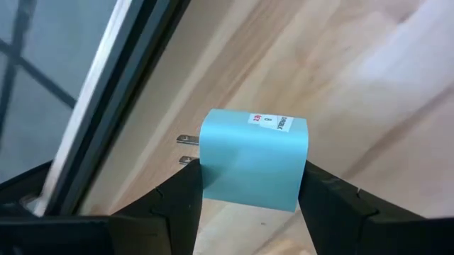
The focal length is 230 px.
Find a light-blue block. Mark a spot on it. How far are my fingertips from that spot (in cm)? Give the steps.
Where the fingertips would meet: at (250, 169), depth ≈ 11.0 cm
Light-blue block: at (252, 153), depth ≈ 9.2 cm
Forward = object depth − fingertip depth = 9.2 − 11.0 = -1.8 cm
Right of the fingertips ≈ -0.1 cm
Down from the fingertips ≈ -1.0 cm
Total distance = √(forward² + right² + down²) = √((-1.8)² + (-0.1)² + (-1.0)²) = 2.1 cm
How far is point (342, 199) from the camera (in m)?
0.068
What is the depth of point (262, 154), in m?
0.091
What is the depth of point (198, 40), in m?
0.142
